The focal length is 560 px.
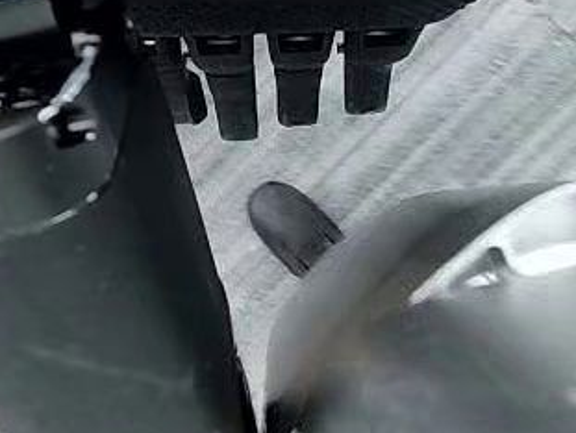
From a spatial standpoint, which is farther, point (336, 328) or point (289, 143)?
point (289, 143)

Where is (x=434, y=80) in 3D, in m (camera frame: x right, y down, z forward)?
(0.131, -0.123, 0.504)

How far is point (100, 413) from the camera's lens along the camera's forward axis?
6.9 cm

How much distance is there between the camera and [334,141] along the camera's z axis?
1.683 ft

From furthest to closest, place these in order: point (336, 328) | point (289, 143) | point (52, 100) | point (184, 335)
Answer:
point (289, 143) → point (336, 328) → point (184, 335) → point (52, 100)

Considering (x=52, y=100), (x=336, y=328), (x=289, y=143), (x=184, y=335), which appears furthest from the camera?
(x=289, y=143)

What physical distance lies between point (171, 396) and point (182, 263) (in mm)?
18

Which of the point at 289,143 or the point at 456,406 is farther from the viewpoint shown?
the point at 289,143

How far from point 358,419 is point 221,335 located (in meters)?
0.026

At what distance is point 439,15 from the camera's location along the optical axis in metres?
0.071

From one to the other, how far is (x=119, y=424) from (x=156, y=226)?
26 mm

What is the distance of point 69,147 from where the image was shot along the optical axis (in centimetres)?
5.4

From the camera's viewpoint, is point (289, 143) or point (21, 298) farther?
point (289, 143)

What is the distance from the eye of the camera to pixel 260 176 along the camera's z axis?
20.50 inches

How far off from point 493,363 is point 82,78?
0.238ft

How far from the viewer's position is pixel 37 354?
63 mm

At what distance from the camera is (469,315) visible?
0.332ft

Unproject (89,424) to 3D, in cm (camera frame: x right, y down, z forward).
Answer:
(-2.4, 2.5, 6.9)

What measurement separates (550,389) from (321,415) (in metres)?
0.037

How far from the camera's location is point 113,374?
0.069 meters

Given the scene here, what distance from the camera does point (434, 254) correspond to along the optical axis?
0.114 metres

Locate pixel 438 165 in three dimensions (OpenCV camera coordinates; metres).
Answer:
(0.132, -0.046, 0.505)
